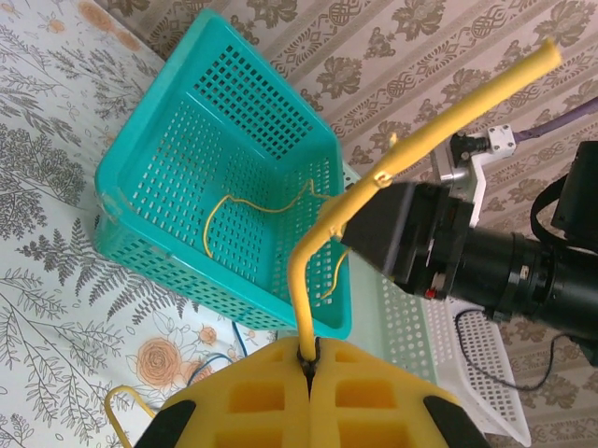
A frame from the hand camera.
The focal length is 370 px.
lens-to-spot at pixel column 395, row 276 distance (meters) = 0.219
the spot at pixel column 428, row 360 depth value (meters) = 0.529
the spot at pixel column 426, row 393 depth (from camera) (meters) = 0.064
